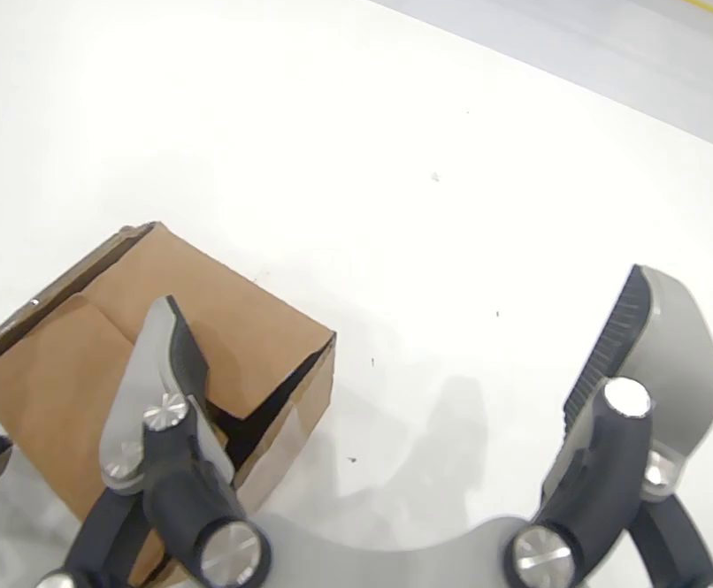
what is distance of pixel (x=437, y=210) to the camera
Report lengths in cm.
27.4 centimetres
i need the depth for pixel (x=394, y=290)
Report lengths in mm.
242 millimetres
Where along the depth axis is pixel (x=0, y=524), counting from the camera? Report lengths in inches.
6.7 inches
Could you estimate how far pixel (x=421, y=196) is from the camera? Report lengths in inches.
10.9 inches
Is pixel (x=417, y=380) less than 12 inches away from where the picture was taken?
yes
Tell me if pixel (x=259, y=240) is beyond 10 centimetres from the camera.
yes
